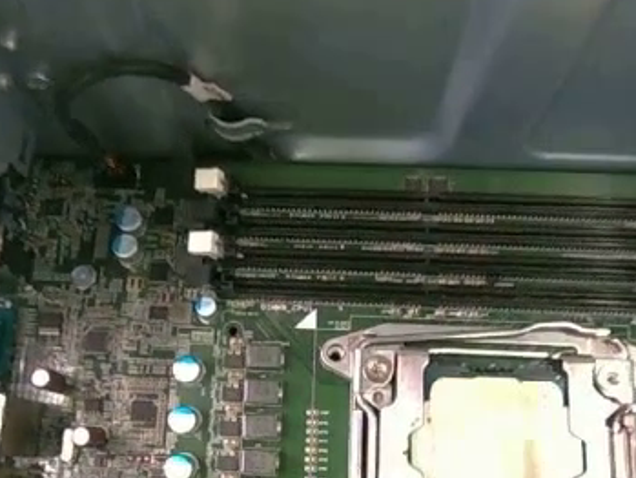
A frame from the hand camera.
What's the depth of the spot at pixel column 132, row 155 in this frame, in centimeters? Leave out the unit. 24.3
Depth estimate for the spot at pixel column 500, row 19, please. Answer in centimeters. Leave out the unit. 17.1
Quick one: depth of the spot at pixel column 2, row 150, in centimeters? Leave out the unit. 18.8
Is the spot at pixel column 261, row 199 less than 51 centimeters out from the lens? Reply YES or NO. YES
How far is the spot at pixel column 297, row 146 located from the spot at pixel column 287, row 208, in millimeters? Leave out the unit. 22
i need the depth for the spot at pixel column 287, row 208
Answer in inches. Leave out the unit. 9.4
